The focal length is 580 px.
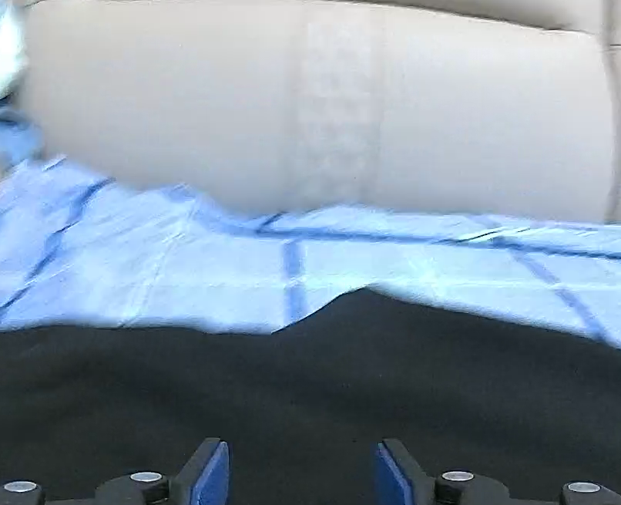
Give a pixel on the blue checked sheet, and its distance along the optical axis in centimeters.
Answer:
[464, 281], 42.2 centimeters

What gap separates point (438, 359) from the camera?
29.4 centimetres

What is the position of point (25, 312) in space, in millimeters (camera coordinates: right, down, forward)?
(-190, 36, 346)

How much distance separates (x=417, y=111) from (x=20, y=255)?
0.385 m

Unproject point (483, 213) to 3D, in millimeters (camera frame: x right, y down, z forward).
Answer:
(170, -40, 547)

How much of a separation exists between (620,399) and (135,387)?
0.252 metres

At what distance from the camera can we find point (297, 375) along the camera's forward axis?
0.269m

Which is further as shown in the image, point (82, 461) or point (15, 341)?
point (15, 341)

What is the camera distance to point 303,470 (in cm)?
22.9

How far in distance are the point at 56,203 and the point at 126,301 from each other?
0.189 metres

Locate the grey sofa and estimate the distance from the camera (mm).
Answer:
[308, 96], 536 mm

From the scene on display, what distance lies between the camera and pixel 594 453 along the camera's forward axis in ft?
0.764

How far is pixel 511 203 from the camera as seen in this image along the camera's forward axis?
56.2cm

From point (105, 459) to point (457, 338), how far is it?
198mm

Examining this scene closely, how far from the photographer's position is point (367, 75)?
1.759 ft

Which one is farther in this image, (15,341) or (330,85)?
(330,85)

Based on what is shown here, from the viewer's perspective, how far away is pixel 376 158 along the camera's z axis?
0.544m

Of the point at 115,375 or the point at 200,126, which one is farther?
the point at 200,126

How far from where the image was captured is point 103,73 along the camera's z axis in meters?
0.542
